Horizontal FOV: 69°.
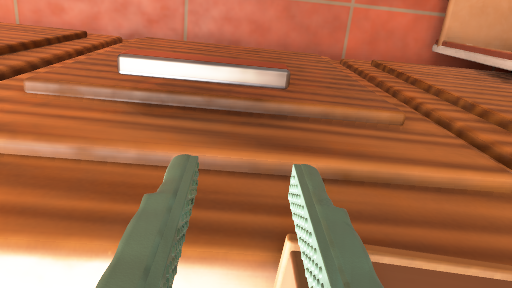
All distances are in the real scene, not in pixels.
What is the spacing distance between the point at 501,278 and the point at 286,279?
0.115 m

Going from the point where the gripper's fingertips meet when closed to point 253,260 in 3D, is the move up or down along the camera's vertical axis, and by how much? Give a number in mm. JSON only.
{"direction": "down", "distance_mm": 47}

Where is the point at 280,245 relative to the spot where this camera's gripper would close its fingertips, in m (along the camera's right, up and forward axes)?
(0.019, -0.041, 0.039)

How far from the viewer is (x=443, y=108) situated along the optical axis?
519mm

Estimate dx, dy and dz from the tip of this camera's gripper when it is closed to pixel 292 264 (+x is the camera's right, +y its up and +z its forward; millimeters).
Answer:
(21, -39, -1)

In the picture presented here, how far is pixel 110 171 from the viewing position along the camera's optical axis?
0.270 meters

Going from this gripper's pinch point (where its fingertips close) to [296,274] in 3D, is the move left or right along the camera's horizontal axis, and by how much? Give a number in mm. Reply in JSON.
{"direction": "right", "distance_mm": 22}

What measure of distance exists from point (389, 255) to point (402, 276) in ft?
0.053

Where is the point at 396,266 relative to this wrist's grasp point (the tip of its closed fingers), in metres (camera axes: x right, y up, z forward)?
(0.072, -0.044, 0.011)

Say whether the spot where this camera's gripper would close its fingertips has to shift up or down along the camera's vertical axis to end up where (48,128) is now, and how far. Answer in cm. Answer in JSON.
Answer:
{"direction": "up", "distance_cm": 2.7}

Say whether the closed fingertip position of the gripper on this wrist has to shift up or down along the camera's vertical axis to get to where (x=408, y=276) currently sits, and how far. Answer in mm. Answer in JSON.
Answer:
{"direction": "down", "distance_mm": 46}

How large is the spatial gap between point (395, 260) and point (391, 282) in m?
0.024

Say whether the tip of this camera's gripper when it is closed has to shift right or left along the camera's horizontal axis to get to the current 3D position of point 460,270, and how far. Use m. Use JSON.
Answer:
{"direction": "right", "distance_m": 0.109}

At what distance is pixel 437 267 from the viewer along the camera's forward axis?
0.190 meters

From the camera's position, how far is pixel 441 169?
0.302m

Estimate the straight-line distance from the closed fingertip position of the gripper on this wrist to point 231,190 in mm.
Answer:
97

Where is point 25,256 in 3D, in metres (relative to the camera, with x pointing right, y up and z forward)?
(-0.117, -0.057, 0.190)

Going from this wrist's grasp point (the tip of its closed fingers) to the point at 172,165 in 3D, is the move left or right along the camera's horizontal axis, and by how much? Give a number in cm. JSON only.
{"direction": "left", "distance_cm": 2.8}

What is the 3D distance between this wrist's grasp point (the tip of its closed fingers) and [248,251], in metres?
0.054

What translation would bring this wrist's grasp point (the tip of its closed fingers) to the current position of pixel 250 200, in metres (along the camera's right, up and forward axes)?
(0.001, -0.023, 0.083)
